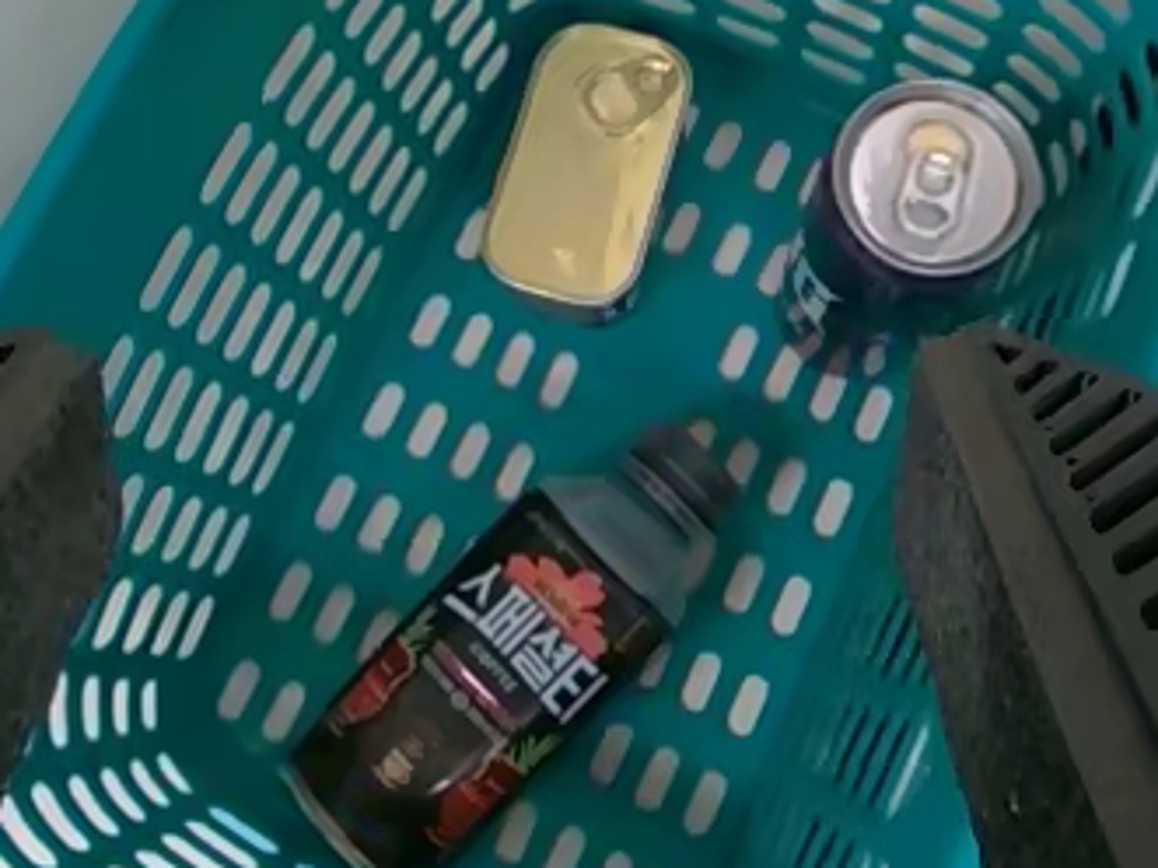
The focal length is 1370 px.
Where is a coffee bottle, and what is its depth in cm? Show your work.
Position in the image: (498, 666)
Edge pixels: (330, 843), (704, 450)
Size in the image = sqrt((704 - 330)^2 + (843 - 450)^2) = 543 px
Real size: about 16.3 cm
Depth = focal length * real size / size in the image = 1370 * 16.3 / 543 = 41.1 cm
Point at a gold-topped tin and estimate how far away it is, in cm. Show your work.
Position in the image: (585, 166)
Edge pixels: (544, 300), (626, 29)
Size in the image = sqrt((626 - 544)^2 + (300 - 29)^2) = 283 px
Real size: about 10.2 cm
Depth = focal length * real size / size in the image = 1370 * 10.2 / 283 = 49.4 cm
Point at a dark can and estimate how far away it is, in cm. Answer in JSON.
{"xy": [939, 176], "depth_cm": 36.3}
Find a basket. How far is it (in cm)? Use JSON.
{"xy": [12, 299], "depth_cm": 31.5}
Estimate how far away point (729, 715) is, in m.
0.47
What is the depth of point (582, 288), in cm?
46.2
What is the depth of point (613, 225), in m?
0.47
